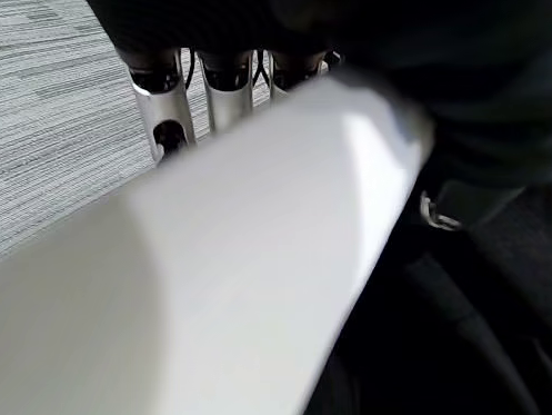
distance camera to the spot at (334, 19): 0.056 m
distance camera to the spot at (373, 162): 0.067 m
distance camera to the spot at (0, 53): 0.750 m
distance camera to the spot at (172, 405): 0.053 m
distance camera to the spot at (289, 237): 0.059 m
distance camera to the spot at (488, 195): 0.090 m
